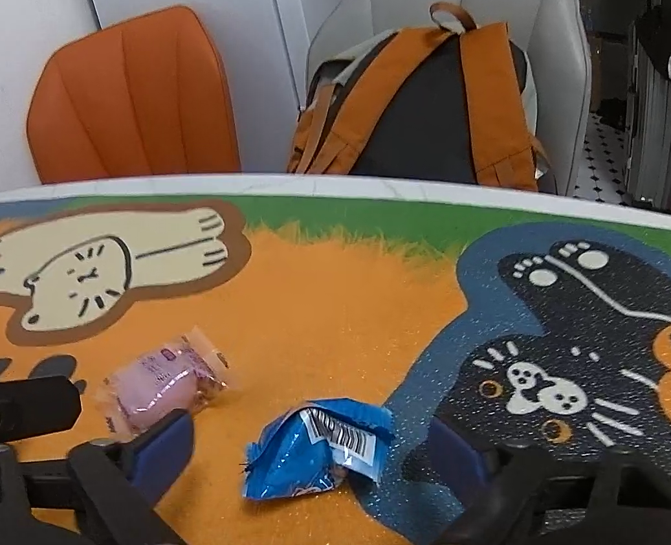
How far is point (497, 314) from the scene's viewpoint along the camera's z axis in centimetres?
23.5

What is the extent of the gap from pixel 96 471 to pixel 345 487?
0.388 feet

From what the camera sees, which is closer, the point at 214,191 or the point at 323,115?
the point at 214,191

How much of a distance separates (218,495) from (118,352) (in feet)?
0.39

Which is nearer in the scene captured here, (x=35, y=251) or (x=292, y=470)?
(x=292, y=470)

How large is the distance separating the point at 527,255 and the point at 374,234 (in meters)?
0.10

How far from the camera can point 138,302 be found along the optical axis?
29.0 centimetres

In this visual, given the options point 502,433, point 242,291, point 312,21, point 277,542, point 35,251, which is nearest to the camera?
point 277,542

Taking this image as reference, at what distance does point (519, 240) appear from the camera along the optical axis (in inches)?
11.11

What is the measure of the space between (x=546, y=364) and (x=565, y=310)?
0.04 m

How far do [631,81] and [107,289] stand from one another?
170.0cm

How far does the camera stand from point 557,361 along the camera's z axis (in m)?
0.20

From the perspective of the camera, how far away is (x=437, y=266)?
0.27 metres

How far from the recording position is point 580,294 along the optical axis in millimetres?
237

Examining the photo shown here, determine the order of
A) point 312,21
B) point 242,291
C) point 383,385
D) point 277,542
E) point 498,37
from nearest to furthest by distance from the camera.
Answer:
point 277,542, point 383,385, point 242,291, point 498,37, point 312,21

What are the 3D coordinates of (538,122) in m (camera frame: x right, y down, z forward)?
(0.259, -0.193, 0.557)

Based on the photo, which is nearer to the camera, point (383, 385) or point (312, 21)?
point (383, 385)

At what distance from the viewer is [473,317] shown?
236 millimetres

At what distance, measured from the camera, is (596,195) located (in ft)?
5.43

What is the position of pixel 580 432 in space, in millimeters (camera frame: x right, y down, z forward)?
(102, 64, 173)

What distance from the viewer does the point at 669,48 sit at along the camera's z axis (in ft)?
3.56

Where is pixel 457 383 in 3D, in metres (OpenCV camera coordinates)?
(0.054, 0.048, 0.205)

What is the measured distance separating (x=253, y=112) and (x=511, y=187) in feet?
2.27
